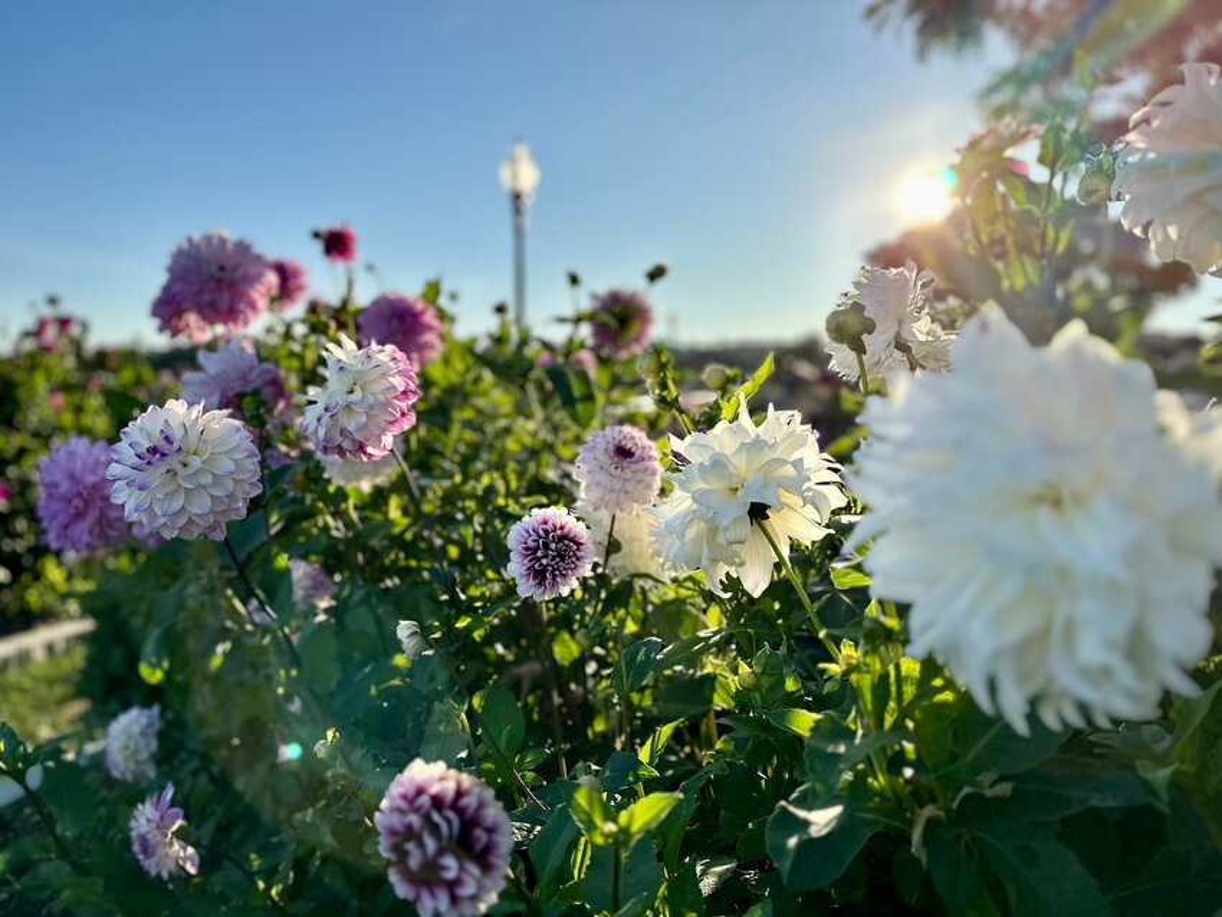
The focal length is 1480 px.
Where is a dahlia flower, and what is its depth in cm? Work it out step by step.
Location: (745, 498)
Edges: (667, 562), (818, 439)
Apparent size = √((818 − 667)² + (562 − 439)²) = 195 px
Physical size ≈ 14.1 cm
Depth = focal length × physical size / apparent size = 1480 × 14.1 / 195 = 107.0 cm
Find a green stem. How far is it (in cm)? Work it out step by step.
Location: (800, 591)
Edges: (761, 519), (838, 664)
Apparent size = √((838 − 761)² + (664 − 519)²) = 164 px
Physical size ≈ 11.3 cm
Depth = focal length × physical size / apparent size = 1480 × 11.3 / 164 = 102.0 cm
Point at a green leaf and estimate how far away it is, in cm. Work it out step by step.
Location: (821, 835)
Edges: (772, 861), (876, 805)
Apparent size = √((876 − 772)² + (861 − 805)²) = 118 px
Physical size ≈ 7.5 cm
Depth = focal length × physical size / apparent size = 1480 × 7.5 / 118 = 94.1 cm
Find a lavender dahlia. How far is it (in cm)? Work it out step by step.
Location: (184, 470)
Edges: (107, 472), (258, 469)
Apparent size = √((258 − 107)² + (472 − 469)²) = 151 px
Physical size ≈ 12.4 cm
Depth = focal length × physical size / apparent size = 1480 × 12.4 / 151 = 121.5 cm
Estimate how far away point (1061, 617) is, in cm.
78.9
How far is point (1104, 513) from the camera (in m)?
0.778
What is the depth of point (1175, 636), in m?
0.775
